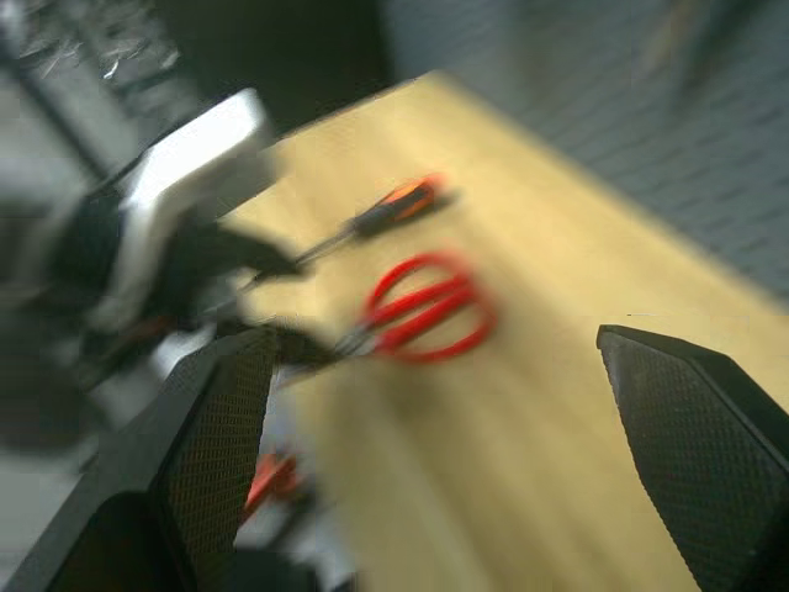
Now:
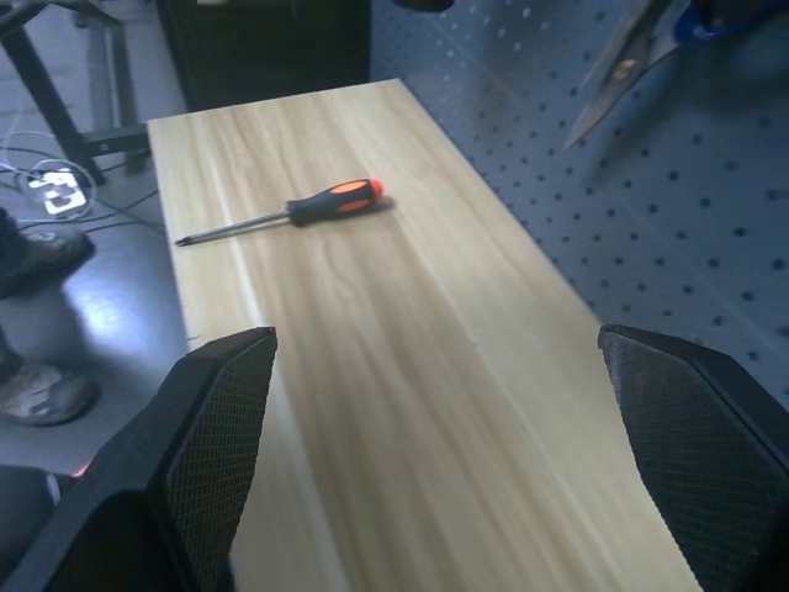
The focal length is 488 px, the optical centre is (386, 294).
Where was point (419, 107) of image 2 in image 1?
[462, 94]
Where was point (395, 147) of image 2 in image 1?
[445, 139]
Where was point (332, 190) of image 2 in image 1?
[386, 200]
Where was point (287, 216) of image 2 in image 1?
[348, 235]
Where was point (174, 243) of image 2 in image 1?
[246, 287]
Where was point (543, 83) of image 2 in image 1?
[593, 19]
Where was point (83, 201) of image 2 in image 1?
hidden
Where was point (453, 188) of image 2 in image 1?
[516, 164]
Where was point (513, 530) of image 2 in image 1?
hidden
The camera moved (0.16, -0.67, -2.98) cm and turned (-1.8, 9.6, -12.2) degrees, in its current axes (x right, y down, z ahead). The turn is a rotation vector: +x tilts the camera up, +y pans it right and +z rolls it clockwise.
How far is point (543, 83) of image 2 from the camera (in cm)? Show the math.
In image 1: (593, 19)
Lens distortion: small
Without the rotation = (593, 19) rotated by (1.8, -9.6, 12.2) degrees = (556, 56)
Parallax in y = 56 - 83 = -27 px
Pixels from centre = 56 - 294 = -238 px
Depth = (focal length × move down - pixels from centre × move ahead) / parallax = (488 × (-0.67) - (-238) × (-2.98)) / (-27) = (-326.96 - 709.24) / (-27) = -1036.2 / (-27) = 38.4 cm
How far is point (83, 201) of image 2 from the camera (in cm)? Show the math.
In image 1: hidden, so can't triangulate
Depth by eye ≈ 135.8 cm
